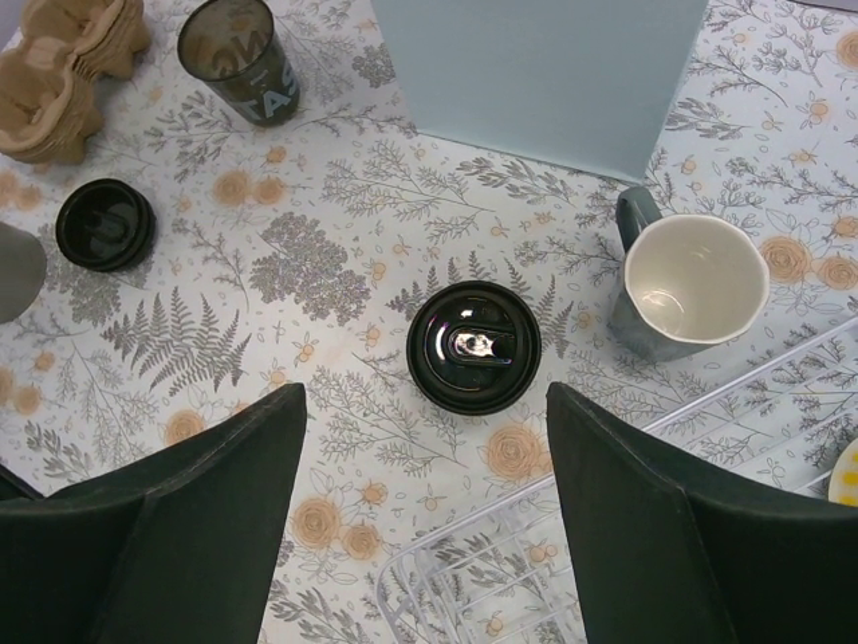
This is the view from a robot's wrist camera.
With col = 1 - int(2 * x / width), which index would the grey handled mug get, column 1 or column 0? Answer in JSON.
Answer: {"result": "column 0"}
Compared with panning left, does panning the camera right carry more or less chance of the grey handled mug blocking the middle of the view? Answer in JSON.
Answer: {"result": "more"}
